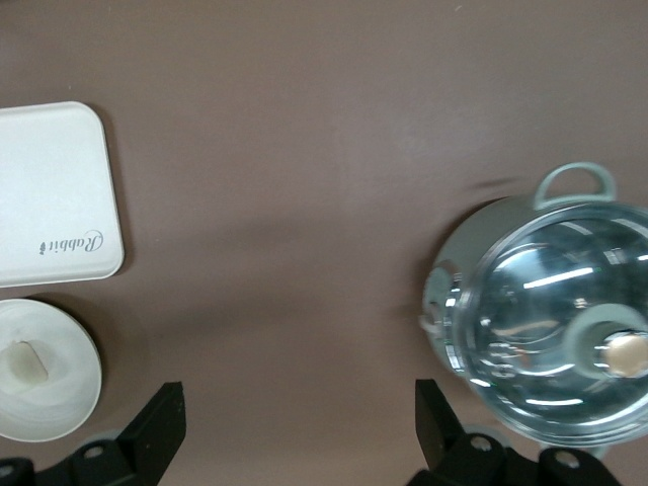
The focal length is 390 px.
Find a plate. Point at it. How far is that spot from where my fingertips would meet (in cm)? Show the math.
Where the fingertips would meet: at (300, 387), depth ≈ 16.4 cm
Plate: at (61, 389), depth ≈ 52.8 cm
Ahead = object depth - fingertip depth = 52.8 - 16.4 = 36.4 cm
Right of the fingertips ≈ -35.0 cm
Down from the fingertips ≈ 13.7 cm
Total distance = √(ahead² + right² + down²) = √(36.4² + (-35.0)² + 13.7²) = 52.3 cm
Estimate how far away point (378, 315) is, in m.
0.507
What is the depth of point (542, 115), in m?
0.464
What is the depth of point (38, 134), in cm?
47.7
